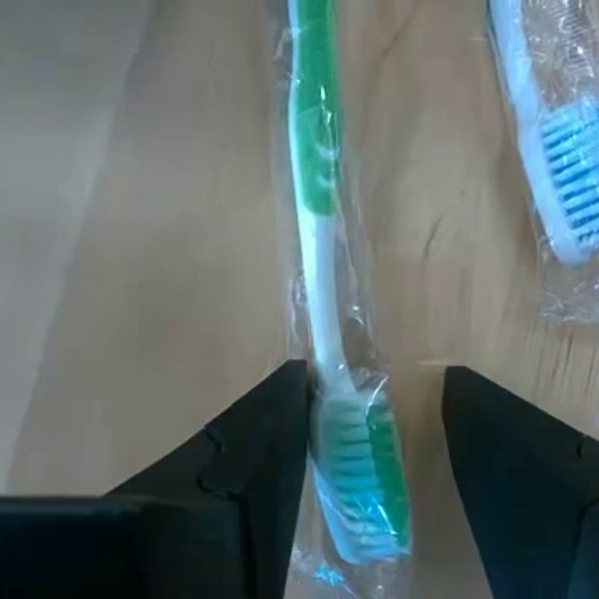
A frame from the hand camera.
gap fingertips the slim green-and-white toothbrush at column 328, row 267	30 millimetres
